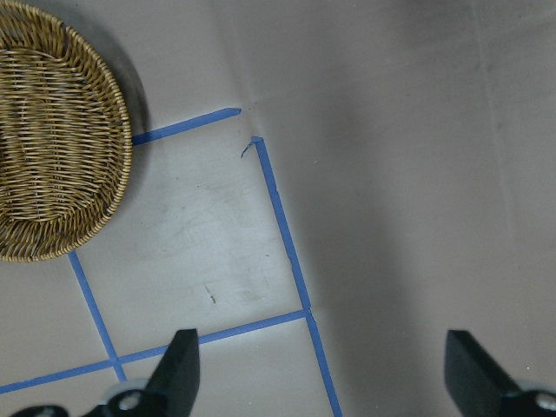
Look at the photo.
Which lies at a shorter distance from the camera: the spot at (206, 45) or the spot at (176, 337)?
the spot at (176, 337)

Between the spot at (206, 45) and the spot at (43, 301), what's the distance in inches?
13.0 inches

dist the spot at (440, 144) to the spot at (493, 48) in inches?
4.1 inches

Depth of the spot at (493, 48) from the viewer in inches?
15.6 inches

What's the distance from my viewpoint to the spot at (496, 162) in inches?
16.4 inches

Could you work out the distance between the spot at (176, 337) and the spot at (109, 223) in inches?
12.9 inches

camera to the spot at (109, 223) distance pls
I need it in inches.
17.0 inches

